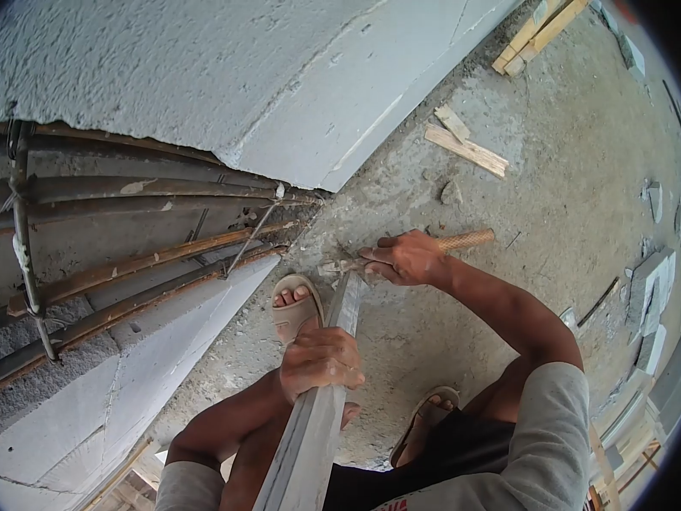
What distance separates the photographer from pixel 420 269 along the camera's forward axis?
401mm

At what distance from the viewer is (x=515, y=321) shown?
0.966 feet

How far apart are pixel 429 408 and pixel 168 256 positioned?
2.098 feet

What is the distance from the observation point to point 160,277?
0.813 feet

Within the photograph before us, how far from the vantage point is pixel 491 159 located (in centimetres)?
44.4

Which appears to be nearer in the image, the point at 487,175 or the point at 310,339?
the point at 310,339

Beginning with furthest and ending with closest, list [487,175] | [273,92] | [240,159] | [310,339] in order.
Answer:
[487,175], [310,339], [240,159], [273,92]

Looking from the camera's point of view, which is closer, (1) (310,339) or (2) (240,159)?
(2) (240,159)

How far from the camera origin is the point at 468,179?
1.546 feet

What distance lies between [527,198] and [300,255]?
20.54 inches

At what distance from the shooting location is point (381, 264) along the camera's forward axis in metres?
0.438

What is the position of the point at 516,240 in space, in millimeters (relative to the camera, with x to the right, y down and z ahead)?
(384, -34, 472)

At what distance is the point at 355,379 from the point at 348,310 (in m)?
0.150

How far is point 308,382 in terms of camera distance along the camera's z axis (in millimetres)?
222

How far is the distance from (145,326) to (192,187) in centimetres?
16.2

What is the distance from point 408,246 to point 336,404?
0.270m

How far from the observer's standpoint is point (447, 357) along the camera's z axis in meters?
0.546

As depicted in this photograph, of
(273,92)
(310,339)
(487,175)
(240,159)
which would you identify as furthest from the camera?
(487,175)

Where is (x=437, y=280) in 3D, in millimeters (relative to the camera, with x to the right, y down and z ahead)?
(153, 38, 391)

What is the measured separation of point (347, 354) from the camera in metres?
0.250

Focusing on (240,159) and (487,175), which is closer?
(240,159)

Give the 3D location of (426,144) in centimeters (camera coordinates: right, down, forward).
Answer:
(17.7, -22.1, 47.3)

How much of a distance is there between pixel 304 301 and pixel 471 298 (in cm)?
33.0
